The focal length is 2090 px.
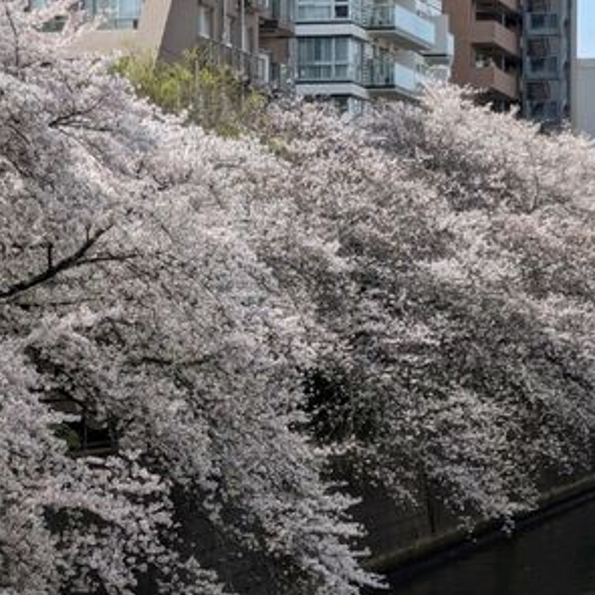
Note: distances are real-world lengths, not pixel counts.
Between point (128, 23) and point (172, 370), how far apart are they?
43552mm

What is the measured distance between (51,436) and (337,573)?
676 cm

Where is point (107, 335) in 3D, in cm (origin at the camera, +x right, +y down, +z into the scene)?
(-225, 45, 2476)

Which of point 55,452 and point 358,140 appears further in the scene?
point 358,140

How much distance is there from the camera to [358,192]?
146ft

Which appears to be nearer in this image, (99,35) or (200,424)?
(200,424)

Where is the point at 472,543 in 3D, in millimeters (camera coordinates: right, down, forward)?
(4201, 5892, 50069)

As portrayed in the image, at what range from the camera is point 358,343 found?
41694 mm

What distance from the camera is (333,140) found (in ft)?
154

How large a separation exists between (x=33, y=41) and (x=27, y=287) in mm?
2780

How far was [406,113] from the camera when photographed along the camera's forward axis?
59.4 meters

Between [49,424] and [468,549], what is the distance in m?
28.2

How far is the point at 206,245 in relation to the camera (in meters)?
24.6

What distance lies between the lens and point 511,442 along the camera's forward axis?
163 feet

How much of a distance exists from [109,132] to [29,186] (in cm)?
223

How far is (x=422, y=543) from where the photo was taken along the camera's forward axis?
1843 inches

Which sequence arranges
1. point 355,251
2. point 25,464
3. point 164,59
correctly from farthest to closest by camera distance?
point 164,59
point 355,251
point 25,464

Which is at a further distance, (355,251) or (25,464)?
(355,251)

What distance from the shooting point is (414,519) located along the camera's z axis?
46.6 meters

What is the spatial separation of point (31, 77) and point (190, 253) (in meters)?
3.10

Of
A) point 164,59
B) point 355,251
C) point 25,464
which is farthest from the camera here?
point 164,59

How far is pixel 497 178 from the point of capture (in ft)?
189

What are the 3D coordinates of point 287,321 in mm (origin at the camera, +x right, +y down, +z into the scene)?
(-130, 311, 26874)
